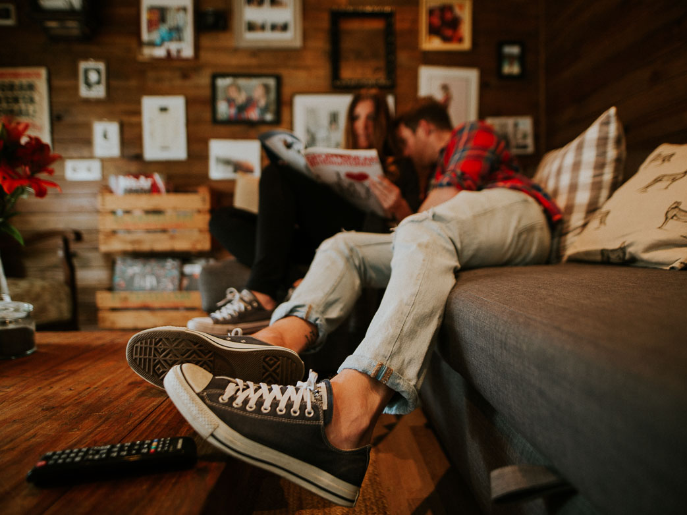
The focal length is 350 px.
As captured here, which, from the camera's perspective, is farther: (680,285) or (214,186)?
(214,186)

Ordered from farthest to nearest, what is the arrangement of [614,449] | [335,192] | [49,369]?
[335,192]
[49,369]
[614,449]

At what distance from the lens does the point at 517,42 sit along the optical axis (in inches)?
83.7

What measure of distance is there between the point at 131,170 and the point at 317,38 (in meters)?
1.38

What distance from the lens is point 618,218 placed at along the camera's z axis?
86 cm

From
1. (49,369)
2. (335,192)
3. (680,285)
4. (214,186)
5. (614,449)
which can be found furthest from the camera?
(214,186)

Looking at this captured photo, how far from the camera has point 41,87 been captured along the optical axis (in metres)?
2.17

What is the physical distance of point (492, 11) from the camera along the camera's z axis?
6.94ft

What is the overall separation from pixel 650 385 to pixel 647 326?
0.35 ft

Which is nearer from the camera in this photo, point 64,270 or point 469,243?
point 469,243

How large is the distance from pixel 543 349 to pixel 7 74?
305cm

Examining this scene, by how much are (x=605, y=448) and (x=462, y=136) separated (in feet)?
3.34

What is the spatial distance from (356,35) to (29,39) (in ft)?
6.34

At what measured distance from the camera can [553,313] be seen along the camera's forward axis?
0.42 meters

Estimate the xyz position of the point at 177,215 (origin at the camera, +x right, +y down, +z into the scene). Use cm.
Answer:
(-88, -23, 192)

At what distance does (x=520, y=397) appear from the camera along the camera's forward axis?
1.32 feet

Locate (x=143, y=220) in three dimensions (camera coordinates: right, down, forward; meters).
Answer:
(-1.05, -0.20, 1.91)

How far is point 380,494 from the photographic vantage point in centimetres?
72

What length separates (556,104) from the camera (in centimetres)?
200

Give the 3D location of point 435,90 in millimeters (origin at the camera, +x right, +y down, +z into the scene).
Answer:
(553, -1005, 2116)

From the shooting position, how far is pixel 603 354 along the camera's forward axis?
0.99 feet

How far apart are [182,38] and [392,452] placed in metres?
2.42

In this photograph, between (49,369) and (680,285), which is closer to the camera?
(680,285)
